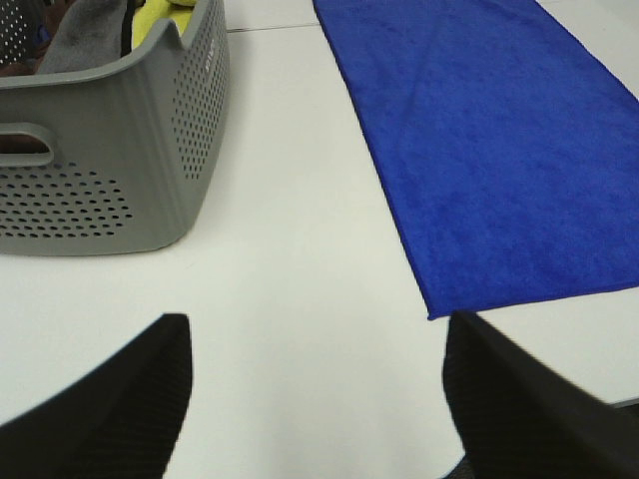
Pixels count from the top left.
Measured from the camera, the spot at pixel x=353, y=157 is 523 mm away.
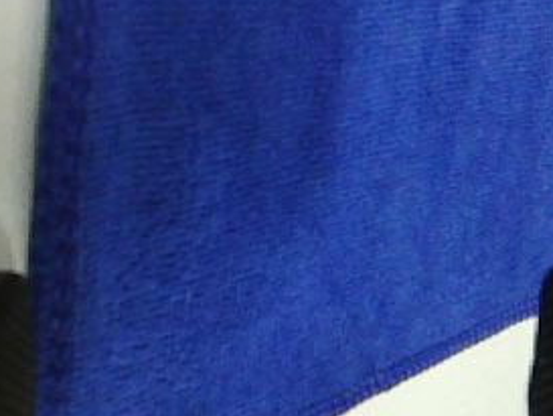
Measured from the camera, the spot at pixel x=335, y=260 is 160 mm away.
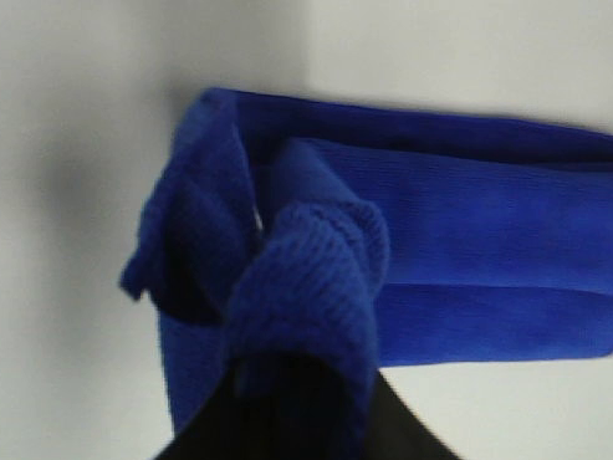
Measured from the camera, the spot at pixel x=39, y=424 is 239 mm away.
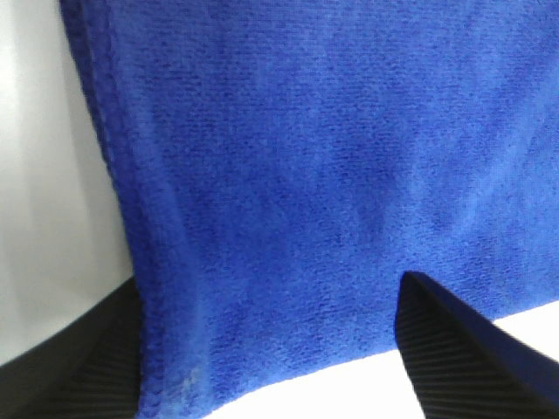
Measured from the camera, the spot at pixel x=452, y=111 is 148 mm away.
